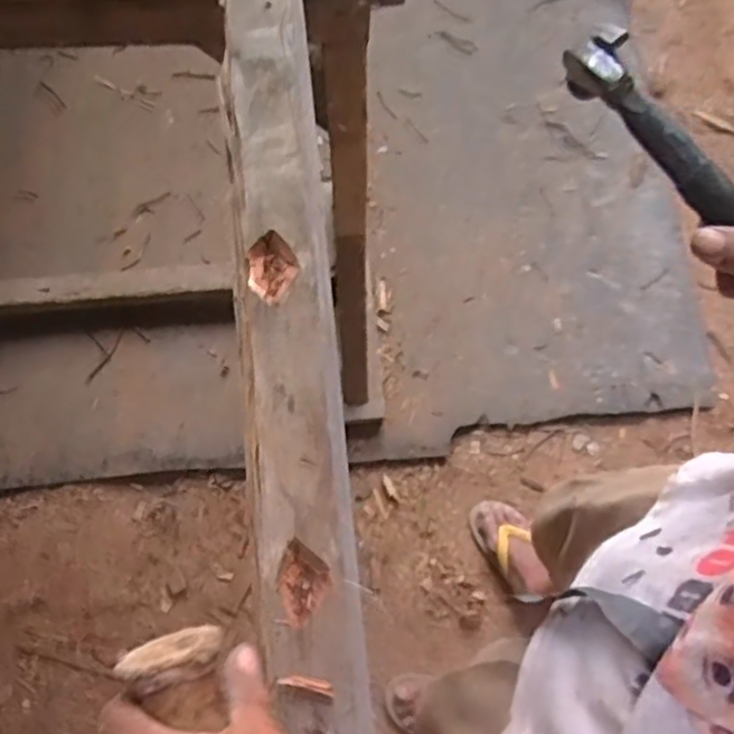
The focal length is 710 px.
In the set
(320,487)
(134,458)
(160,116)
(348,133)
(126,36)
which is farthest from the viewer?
(160,116)

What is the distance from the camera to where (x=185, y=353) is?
128.2 cm

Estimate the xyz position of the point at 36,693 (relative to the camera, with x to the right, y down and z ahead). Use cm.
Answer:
(-54.1, 53.4, 111.5)

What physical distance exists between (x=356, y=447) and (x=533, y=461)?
0.32 m

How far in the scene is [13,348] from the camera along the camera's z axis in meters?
1.25

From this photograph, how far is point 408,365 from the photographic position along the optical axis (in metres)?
1.33

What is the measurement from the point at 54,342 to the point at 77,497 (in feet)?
0.94

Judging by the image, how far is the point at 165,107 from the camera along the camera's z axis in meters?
1.42

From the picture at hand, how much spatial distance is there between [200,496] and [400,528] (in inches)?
13.79

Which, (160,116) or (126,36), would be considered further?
(160,116)

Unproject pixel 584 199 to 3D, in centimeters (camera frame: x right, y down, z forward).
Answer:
(43.5, -33.5, 148.0)

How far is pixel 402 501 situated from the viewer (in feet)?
4.15

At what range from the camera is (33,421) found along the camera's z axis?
3.894 feet

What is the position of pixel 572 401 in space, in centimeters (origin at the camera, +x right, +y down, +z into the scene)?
(36.7, 6.3, 131.0)

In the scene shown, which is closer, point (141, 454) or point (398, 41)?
point (141, 454)

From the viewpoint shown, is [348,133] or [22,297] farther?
[22,297]

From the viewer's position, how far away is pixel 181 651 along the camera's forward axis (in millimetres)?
340

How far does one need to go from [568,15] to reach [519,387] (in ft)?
2.75

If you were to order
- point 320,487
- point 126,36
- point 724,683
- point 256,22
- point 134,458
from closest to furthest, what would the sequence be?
point 724,683, point 320,487, point 256,22, point 126,36, point 134,458

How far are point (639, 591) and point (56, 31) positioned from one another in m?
0.71

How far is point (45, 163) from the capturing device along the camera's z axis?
4.730 feet

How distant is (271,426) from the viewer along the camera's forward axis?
0.43 metres

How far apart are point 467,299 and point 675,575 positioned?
100.4 cm
